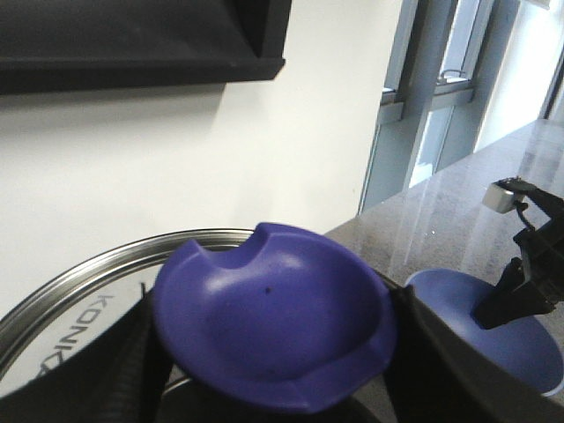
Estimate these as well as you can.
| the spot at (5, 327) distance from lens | 14.1 centimeters |
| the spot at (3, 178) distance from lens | 33.5 centimeters |
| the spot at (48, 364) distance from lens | 14.1 centimeters |
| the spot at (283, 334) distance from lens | 10.9 centimeters |
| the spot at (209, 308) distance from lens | 10.9 centimeters |
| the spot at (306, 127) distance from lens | 63.0 centimeters |
